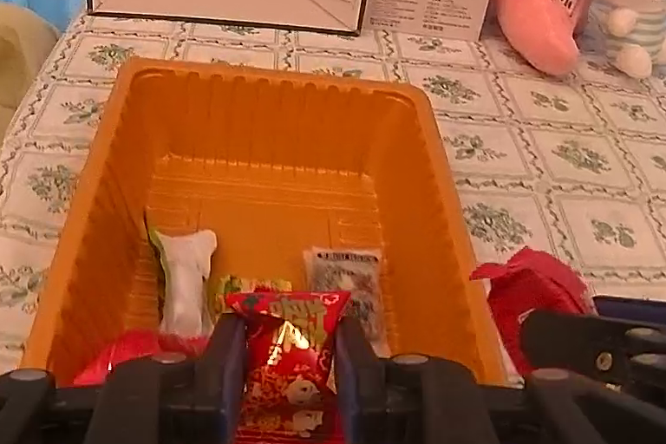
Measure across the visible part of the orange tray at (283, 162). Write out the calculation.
Actual span ~ 21.5 cm
Opposite edges: (66, 221), (462, 221)
Span in pixels = 462 - 66 = 396 px
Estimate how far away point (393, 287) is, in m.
0.393
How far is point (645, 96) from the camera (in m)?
0.621
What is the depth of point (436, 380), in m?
0.094
